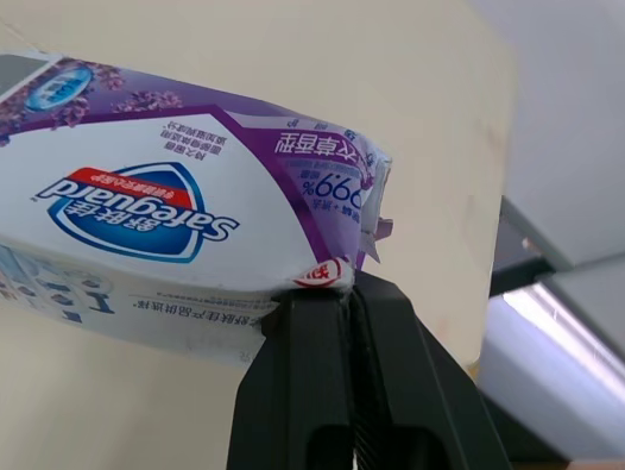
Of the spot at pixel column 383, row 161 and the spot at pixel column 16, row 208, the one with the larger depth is the spot at pixel column 383, row 161.
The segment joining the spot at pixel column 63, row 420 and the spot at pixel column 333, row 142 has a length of 14.1 cm.
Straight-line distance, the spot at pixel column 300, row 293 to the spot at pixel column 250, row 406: 2.4 cm.
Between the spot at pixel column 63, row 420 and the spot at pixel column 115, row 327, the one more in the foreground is the spot at pixel column 115, row 327.
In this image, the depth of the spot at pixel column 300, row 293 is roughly 8.3 cm.
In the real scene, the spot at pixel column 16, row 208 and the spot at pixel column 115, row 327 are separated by 3.6 cm, point to point.
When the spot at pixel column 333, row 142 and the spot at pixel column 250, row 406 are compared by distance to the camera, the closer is the spot at pixel column 250, row 406.
